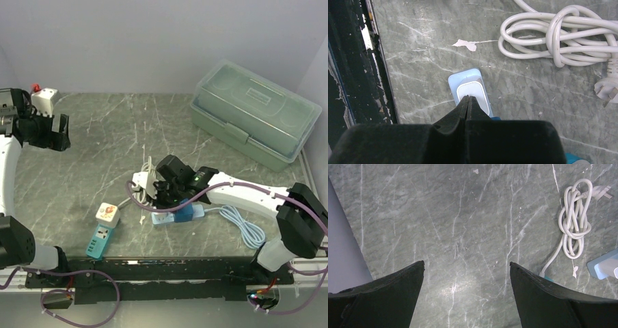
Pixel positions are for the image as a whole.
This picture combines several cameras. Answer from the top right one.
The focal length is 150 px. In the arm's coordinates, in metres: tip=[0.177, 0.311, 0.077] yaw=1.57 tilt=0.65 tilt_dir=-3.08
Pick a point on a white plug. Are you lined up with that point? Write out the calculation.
White plug: at (606, 92)
Where the gripper would land if lowered vertically: (472, 91)
Error right in the picture ≈ 0.169 m
Error up in the picture ≈ -0.005 m
Picture right, in the arm's axes = (cos(yaw), sin(yaw)) = (cos(1.57), sin(1.57)) = (0.001, 1.000)
Picture up, in the arm's axes = (-sin(yaw), cos(yaw)) = (-1.000, 0.001)
Move = error right × picture right + error up × picture up = 0.169 × (0.001, 1.000) + (-0.005) × (-1.000, 0.001) = (0.005, 0.169) m
Target = tip + move = (0.177, 0.311) + (0.005, 0.169) = (0.182, 0.480) m
Length of the move = √(0.005² + 0.169²) = 0.169 m
Lined up (within 0.02 m)? 0.169 ≥ 0.02, so no
